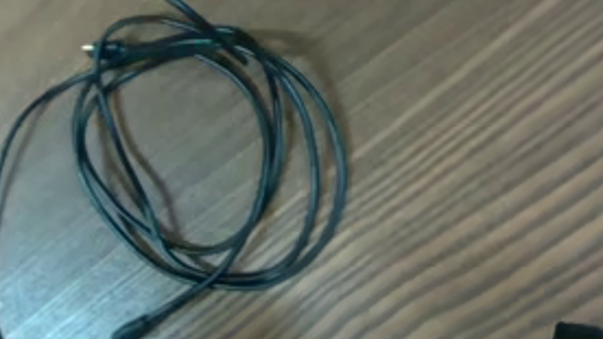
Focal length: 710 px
Say whether the spot at <1, 324> is located less than 20 inches from the camera that shot this. Reply YES or NO. Answer: YES
What depth does the camera see the spot at <38, 121> at? I need it in inches. Answer: 14.4 inches
Is it the spot at <55, 213> or the spot at <348, 311> that's farther from the camera? Answer: The spot at <55, 213>
what is distance of the spot at <14, 136> to the camera
I need it in inches. Answer: 14.4 inches
Tell me how far it is between the spot at <55, 213> and the spot at <464, 195>. I need it in inches. Answer: 7.9 inches
